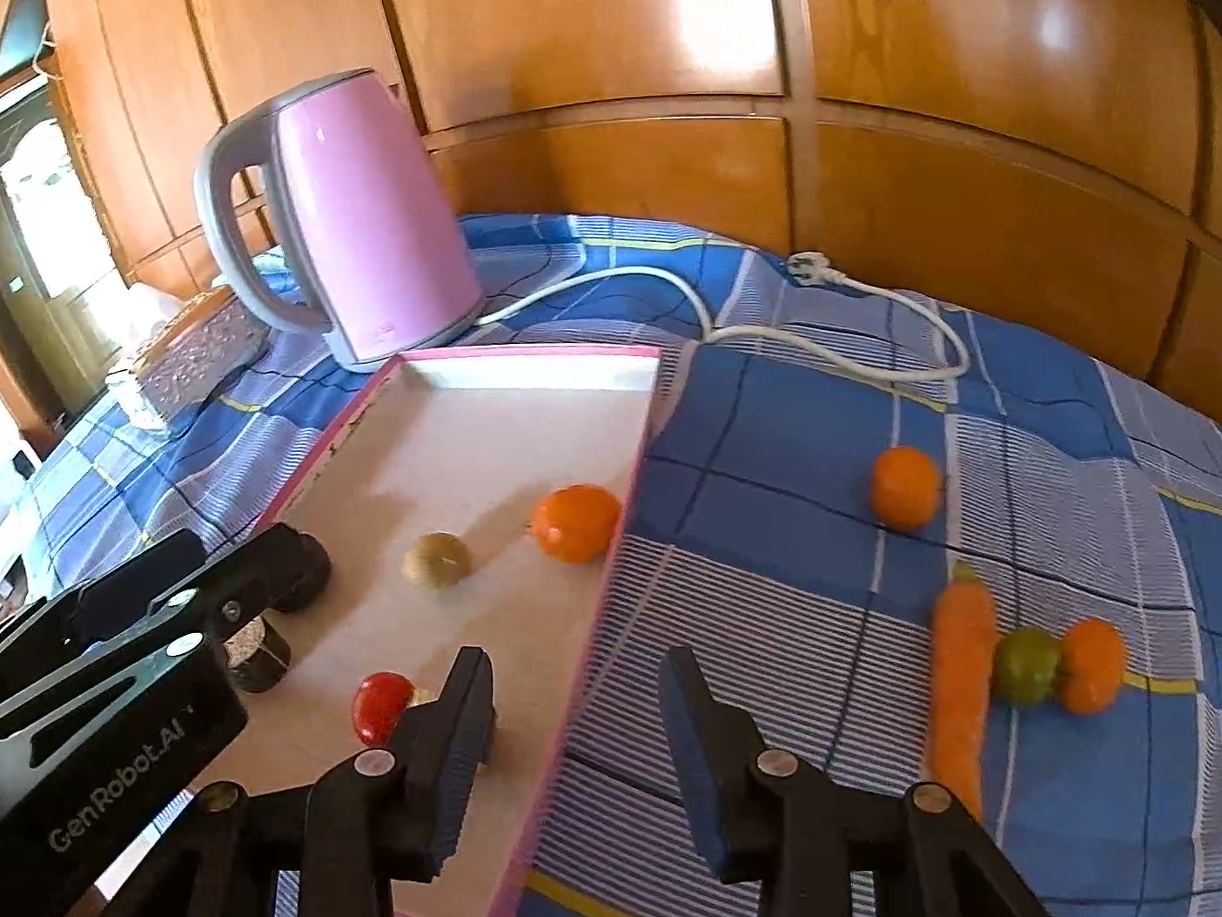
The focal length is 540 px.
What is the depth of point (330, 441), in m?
0.296
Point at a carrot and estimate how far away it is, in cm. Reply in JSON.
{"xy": [965, 610], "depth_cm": 16.3}
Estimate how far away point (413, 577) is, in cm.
23.5
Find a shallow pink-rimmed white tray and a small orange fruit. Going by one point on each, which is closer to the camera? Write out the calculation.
Shallow pink-rimmed white tray: at (453, 441), depth ≈ 30.9 cm
Small orange fruit: at (574, 520), depth ≈ 21.8 cm
Depths: 21.8 < 30.9
Answer: small orange fruit
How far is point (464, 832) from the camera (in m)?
0.161
